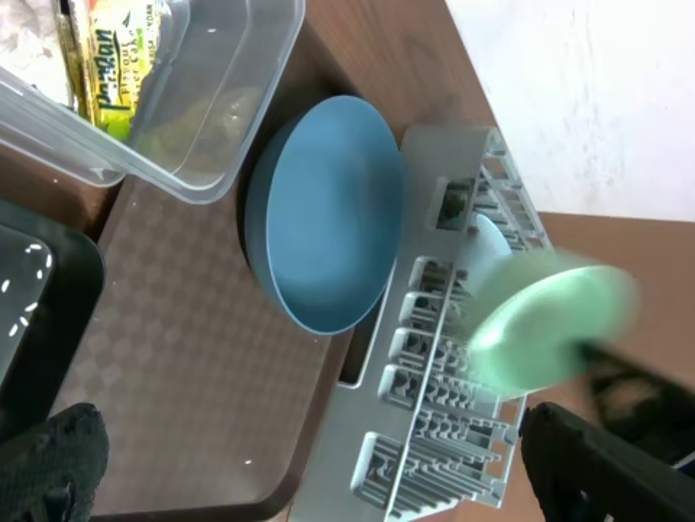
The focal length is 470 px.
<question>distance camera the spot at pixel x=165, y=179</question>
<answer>about 7.6 in</answer>
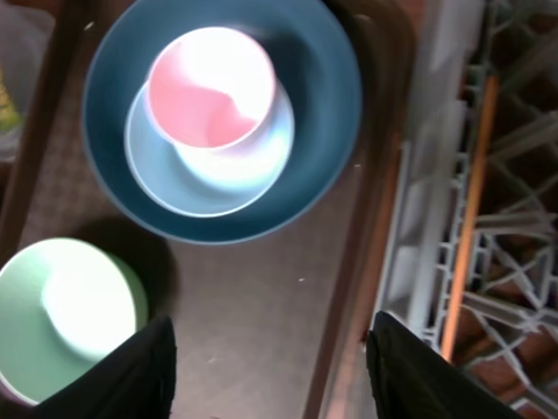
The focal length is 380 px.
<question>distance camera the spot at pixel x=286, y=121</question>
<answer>about 10.2 in</answer>
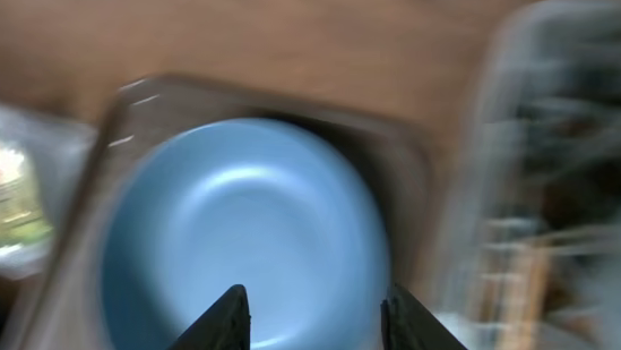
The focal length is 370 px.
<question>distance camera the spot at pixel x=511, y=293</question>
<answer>about 9.0 in</answer>
